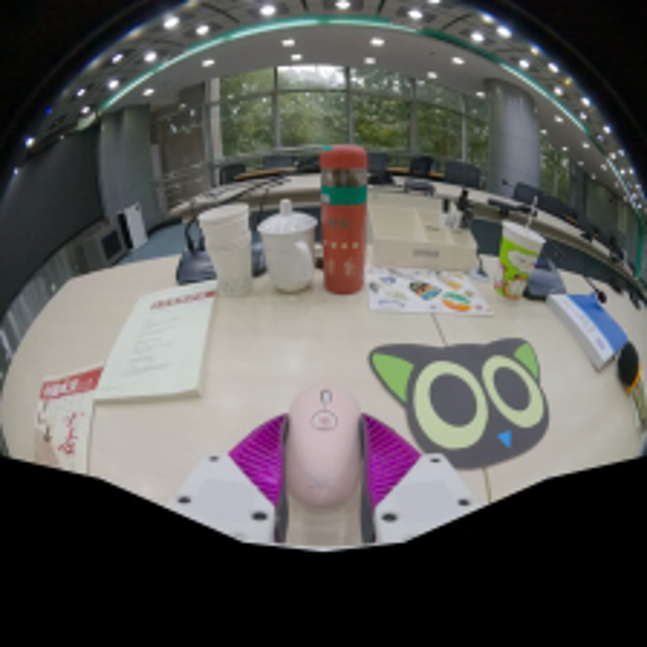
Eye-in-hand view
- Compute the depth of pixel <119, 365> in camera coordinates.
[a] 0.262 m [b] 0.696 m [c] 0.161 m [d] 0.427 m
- [a] 0.262 m
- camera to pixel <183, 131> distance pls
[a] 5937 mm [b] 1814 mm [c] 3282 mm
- [c] 3282 mm
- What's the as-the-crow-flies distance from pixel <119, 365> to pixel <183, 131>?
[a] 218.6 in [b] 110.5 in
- [a] 218.6 in
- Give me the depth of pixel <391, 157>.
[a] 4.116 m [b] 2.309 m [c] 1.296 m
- [a] 4.116 m
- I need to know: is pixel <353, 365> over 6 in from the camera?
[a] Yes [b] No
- [a] Yes
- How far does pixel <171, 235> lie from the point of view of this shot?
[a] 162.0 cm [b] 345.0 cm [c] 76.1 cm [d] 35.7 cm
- [b] 345.0 cm
